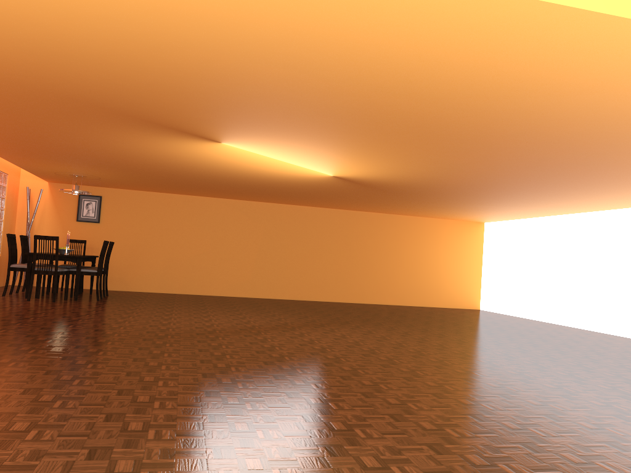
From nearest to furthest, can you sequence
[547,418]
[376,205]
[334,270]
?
1. [547,418]
2. [376,205]
3. [334,270]

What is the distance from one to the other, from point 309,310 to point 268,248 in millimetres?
2119

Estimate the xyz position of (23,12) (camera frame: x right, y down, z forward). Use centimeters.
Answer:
(-129, -99, 242)

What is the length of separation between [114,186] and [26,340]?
5.46m

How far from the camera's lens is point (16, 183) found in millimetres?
8706

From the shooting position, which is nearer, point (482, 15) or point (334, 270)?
point (482, 15)

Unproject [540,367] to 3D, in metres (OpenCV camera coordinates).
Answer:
(1.75, 1.03, 4.26)

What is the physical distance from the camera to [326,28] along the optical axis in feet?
7.76

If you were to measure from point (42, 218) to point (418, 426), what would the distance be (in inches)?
324

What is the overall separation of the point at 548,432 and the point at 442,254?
8.22m

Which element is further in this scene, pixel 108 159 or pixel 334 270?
pixel 334 270

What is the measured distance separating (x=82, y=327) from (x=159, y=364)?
1.68 m

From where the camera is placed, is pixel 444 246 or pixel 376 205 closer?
pixel 376 205

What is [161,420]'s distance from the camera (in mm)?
2268

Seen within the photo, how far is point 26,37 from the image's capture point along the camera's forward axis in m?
2.72

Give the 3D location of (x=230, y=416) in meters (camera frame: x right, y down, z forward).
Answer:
(-0.37, 0.79, 2.39)

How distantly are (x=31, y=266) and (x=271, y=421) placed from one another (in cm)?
565

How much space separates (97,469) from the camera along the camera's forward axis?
172 cm

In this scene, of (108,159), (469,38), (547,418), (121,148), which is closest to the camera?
(469,38)

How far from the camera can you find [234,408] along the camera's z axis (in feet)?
8.32

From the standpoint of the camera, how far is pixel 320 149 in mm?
4895

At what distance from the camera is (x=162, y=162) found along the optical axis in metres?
6.19

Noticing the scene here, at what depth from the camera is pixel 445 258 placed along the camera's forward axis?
34.7 ft
